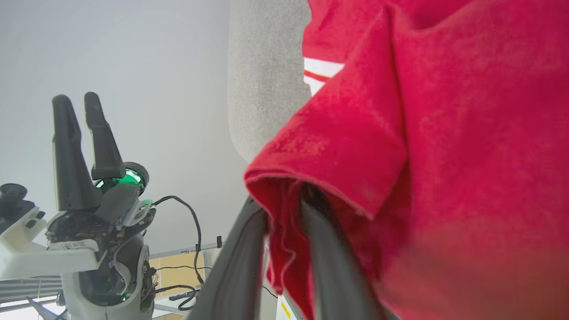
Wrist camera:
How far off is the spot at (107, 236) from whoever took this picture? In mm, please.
170 millimeters
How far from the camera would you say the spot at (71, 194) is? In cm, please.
15.7 centimeters
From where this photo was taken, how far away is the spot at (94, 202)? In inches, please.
6.6 inches
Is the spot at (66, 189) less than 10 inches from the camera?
yes
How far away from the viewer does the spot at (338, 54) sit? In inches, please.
5.3 inches
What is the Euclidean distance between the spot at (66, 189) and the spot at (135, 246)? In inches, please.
3.4 inches
